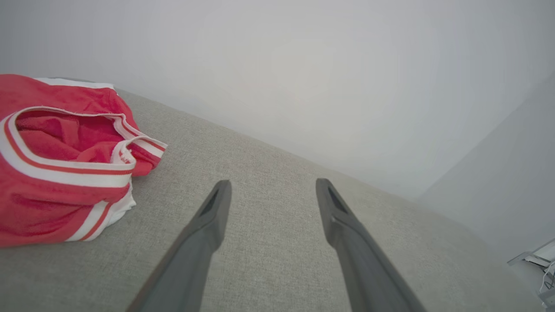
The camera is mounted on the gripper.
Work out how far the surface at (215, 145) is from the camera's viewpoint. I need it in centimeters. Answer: Estimated at 31.6 cm.
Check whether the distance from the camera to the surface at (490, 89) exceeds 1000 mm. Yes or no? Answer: No.
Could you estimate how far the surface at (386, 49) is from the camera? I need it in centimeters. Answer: Roughly 45.1 cm.
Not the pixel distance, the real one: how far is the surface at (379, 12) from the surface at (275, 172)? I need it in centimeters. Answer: Just about 38.0 cm.
